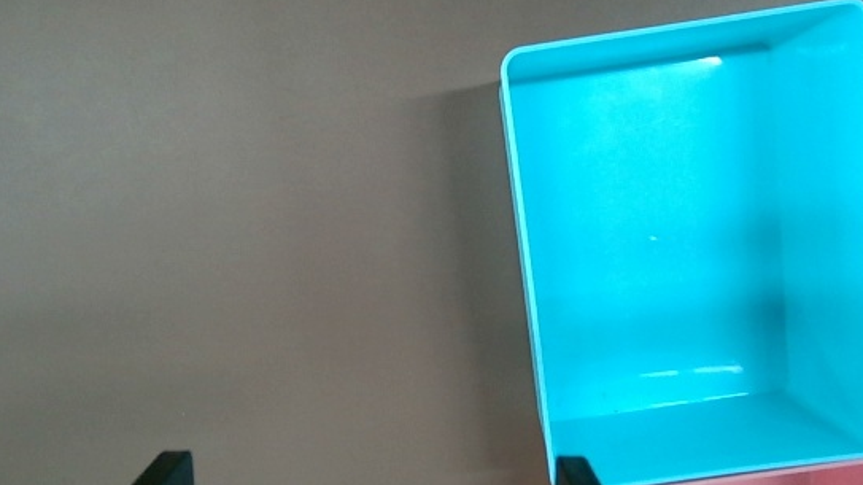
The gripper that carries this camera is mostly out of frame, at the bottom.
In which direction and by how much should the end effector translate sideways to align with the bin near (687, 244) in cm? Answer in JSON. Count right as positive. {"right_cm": 24.4}
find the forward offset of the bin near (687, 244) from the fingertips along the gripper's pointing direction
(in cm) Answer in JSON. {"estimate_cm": 36.5}
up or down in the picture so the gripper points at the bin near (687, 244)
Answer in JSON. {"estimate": "up"}
